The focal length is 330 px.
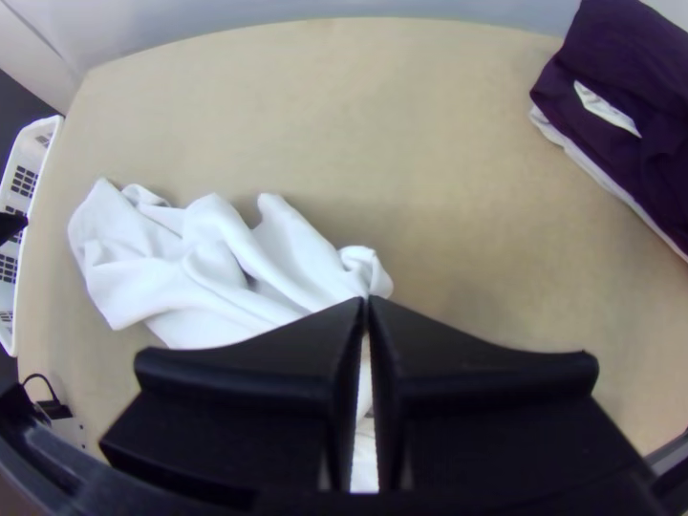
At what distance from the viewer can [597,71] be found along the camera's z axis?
168 mm

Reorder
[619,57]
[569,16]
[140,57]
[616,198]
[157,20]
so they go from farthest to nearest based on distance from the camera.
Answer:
[157,20] > [140,57] > [569,16] > [616,198] > [619,57]

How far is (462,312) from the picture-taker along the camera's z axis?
0.272 meters

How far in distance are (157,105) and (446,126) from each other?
41.2 cm

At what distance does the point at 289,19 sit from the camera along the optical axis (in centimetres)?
49.7

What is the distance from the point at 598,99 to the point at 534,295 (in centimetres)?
18.8

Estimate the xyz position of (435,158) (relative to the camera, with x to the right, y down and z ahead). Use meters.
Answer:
(0.088, -0.096, 0.299)

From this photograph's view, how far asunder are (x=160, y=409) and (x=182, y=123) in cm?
43.4

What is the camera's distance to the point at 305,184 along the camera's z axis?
322mm

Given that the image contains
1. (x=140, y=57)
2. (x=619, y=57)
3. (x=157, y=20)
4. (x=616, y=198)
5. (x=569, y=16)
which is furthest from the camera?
(x=157, y=20)

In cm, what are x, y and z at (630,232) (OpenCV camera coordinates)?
(29.2, -1.6, 24.2)

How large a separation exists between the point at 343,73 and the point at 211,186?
7.92 inches

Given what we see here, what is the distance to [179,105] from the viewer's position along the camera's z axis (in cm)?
38.5

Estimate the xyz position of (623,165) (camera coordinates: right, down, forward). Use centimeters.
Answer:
(24.9, -7.5, 20.6)

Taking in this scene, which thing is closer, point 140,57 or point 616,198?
point 616,198

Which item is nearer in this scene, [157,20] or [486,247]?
[486,247]

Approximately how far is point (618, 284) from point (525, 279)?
109mm

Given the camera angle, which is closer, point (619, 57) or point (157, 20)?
point (619, 57)

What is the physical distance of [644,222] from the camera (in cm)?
23.8

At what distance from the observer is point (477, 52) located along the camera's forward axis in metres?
0.307

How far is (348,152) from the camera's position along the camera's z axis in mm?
318

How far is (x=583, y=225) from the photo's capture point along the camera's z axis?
257 mm

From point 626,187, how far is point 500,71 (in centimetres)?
19.3
